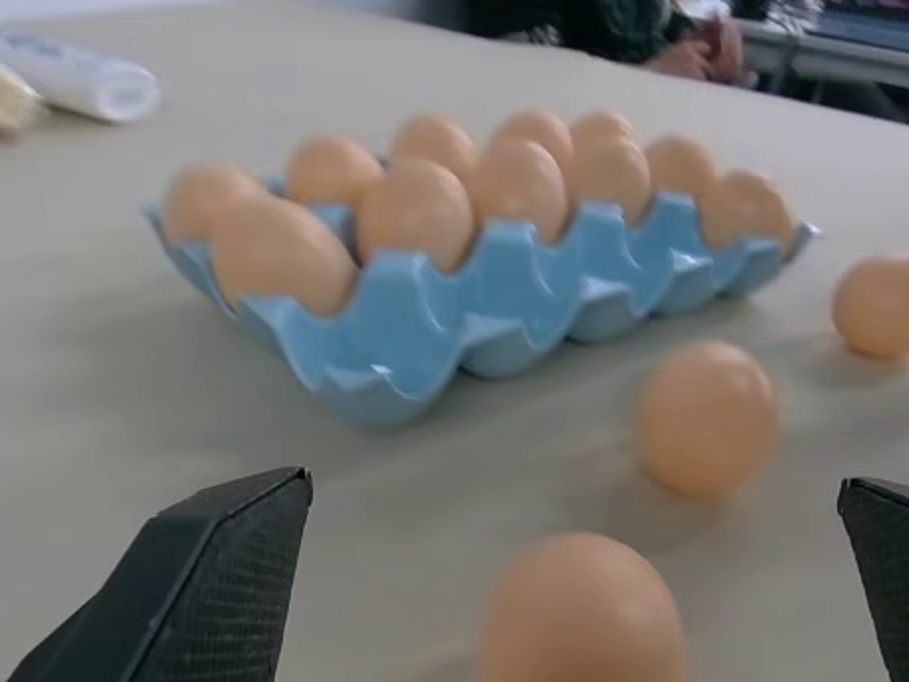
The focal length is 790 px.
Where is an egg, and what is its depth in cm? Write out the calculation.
Pixel: (583, 655)
Opposite edges: (481, 638), (684, 681)
Size in the image = sqrt((684 - 481)**2 + (681 - 638)**2) = 208 px
Real size ~ 3.7 cm
Depth = focal length * real size / size in the image = 790 * 3.7 / 208 = 14.1 cm
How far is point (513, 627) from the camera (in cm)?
13.9
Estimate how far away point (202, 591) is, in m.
0.069
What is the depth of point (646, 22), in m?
1.092
